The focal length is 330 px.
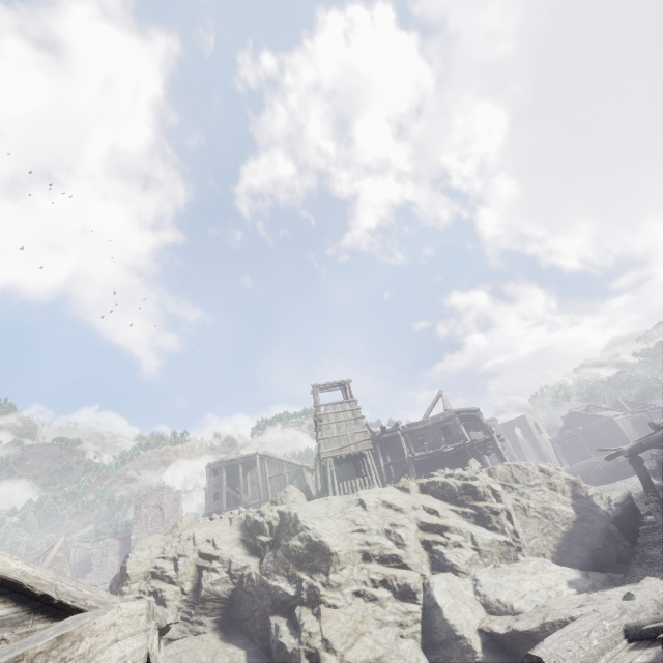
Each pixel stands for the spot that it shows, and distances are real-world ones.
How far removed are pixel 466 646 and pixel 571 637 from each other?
6594mm

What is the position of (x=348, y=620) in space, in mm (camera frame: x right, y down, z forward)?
(552, 9315, 10703)

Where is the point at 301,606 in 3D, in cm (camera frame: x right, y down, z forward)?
(-102, 949, 1144)

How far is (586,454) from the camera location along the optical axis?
162 feet

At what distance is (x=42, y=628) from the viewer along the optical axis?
16.8 ft

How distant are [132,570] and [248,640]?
5587 mm

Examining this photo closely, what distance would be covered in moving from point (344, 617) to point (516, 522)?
9998 mm

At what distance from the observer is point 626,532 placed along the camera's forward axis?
19.0 metres

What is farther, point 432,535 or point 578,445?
point 578,445

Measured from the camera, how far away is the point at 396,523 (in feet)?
45.0

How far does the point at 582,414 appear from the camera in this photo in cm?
5231

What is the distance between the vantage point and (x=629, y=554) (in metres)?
16.6

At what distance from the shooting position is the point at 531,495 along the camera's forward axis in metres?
17.3

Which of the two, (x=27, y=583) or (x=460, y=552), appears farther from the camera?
(x=460, y=552)

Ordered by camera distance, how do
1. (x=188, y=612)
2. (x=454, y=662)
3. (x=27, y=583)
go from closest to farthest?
(x=27, y=583), (x=454, y=662), (x=188, y=612)

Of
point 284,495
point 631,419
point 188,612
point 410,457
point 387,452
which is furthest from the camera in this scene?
point 631,419

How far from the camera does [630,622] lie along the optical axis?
5613 mm

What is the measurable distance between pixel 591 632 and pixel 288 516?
1093cm

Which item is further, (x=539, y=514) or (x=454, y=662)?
(x=539, y=514)

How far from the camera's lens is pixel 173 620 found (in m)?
6.69

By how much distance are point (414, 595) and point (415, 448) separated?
16.7 meters

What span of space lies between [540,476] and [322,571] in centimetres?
1343

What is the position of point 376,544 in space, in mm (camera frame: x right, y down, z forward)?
(1756, 8293, 12914)
